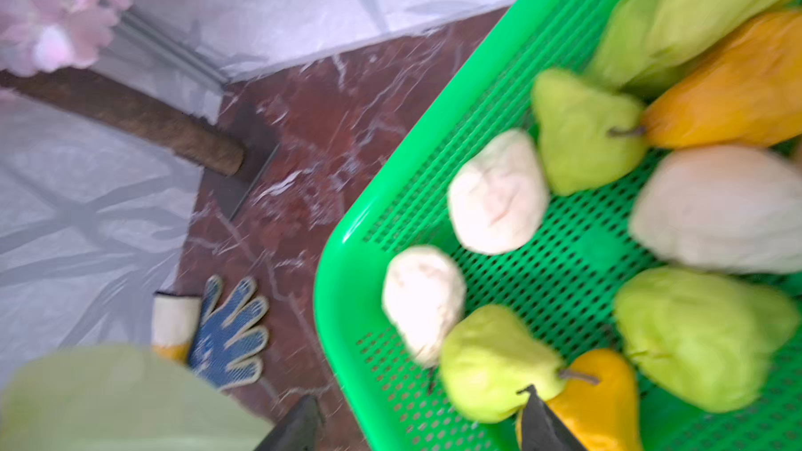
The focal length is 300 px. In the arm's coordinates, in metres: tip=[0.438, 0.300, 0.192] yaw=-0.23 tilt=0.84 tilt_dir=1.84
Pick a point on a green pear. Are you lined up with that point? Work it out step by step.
Green pear: at (493, 361)
Spot straight below the gripper: (500, 365)
Gap right in the picture ≈ -0.004 m
Gap up in the picture ≈ 0.001 m
Picture right, in the arm's axes = (cos(yaw), sin(yaw)) = (cos(-0.23), sin(-0.23)) = (0.974, -0.228)
Picture up, in the arm's axes = (-sin(yaw), cos(yaw)) = (0.228, 0.974)
Move = gap right × picture right + gap up × picture up = -0.004 × (0.974, -0.228) + 0.001 × (0.228, 0.974) = (-0.004, 0.002) m
Target = tip + move = (0.438, 0.300) + (-0.004, 0.002) = (0.434, 0.302) m
Length of the move = √((-0.004)² + 0.002²) = 0.004 m
Lined up (within 0.02 m)? 0.004 < 0.02, so yes
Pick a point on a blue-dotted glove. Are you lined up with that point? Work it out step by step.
Blue-dotted glove: at (226, 345)
Spot straight below the gripper: (500, 365)
Gap right in the picture ≈ -0.384 m
Gap up in the picture ≈ -0.008 m, ignoring height (the point only appears above the landing spot because of the viewpoint)
Picture right, in the arm's axes = (cos(yaw), sin(yaw)) = (cos(-0.23), sin(-0.23)) = (0.974, -0.228)
Picture up, in the arm's axes = (-sin(yaw), cos(yaw)) = (0.228, 0.974)
Move = gap right × picture right + gap up × picture up = -0.384 × (0.974, -0.228) + (-0.008) × (0.228, 0.974) = (-0.376, 0.080) m
Target = tip + move = (0.438, 0.300) + (-0.376, 0.080) = (0.062, 0.380) m
Length of the move = √((-0.376)² + 0.080²) = 0.384 m
Lined up (within 0.02 m)? 0.384 ≥ 0.02, so no
